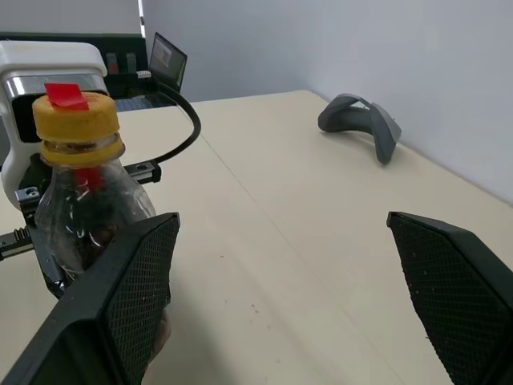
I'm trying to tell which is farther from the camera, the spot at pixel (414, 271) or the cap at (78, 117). cap at (78, 117)
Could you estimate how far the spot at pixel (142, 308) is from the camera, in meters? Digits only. 0.072
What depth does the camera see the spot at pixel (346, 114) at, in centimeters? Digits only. 64.8
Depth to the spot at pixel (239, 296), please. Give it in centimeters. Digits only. 33.0
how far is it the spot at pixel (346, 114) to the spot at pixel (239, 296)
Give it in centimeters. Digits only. 45.9
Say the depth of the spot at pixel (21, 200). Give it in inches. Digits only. 6.7
